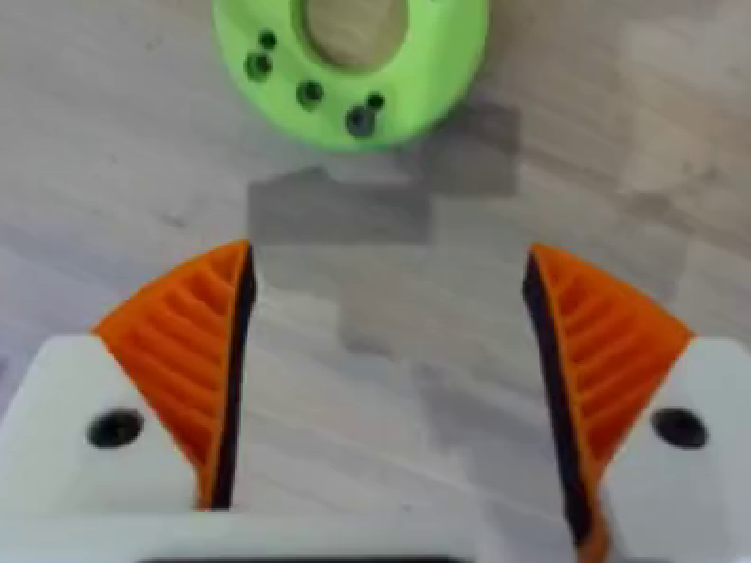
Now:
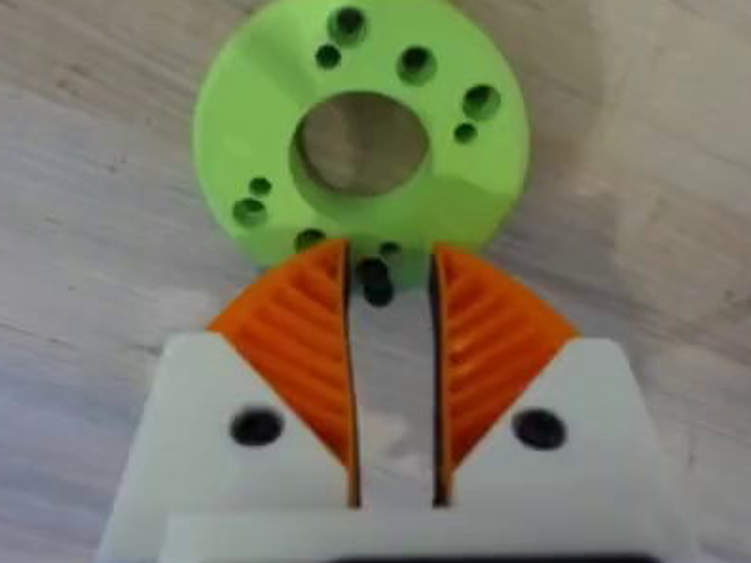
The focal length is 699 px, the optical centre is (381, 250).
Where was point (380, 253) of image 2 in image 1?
[367, 102]
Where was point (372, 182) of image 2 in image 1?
[363, 55]
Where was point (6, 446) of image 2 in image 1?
[50, 318]
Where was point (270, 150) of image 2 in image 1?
[276, 5]
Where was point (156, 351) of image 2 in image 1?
[181, 223]
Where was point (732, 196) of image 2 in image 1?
[679, 68]
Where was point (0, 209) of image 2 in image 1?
[58, 84]
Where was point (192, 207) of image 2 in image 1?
[213, 81]
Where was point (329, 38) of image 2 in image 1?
out of view
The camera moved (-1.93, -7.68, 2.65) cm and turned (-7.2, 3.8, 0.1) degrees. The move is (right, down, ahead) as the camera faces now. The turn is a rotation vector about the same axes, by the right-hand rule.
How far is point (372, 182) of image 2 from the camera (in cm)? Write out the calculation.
Match in image 1: (363, 55)
Lens distortion: small
Without the rotation = (363, 55) rotated by (7.2, -3.8, -0.1) degrees = (314, -45)
Disparity in y = -45 - 182 = -227 px
Pixels from centre = -45 - 250 = -295 px
Depth = (focal length * move down - pixels from centre * move ahead) / disparity = (699 * (-7.68) - (-295) * 2.65) / (-227) = (-5368.32 - (-781.75)) / (-227) = -4586.57 / (-227) = 20.2 cm
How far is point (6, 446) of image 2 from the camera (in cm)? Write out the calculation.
Match in image 1: (50, 318)
Lens distortion: small
Without the rotation = (50, 318) rotated by (7.2, -3.8, -0.1) degrees = (-7, 231)
Disparity in y = 231 - 446 = -215 px
Pixels from centre = 231 - 250 = -19 px
Depth = (focal length * move down - pixels from centre * move ahead) / disparity = (699 * (-7.68) - (-19) * 2.65) / (-215) = (-5368.32 - (-50.35)) / (-215) = -5317.97 / (-215) = 24.7 cm
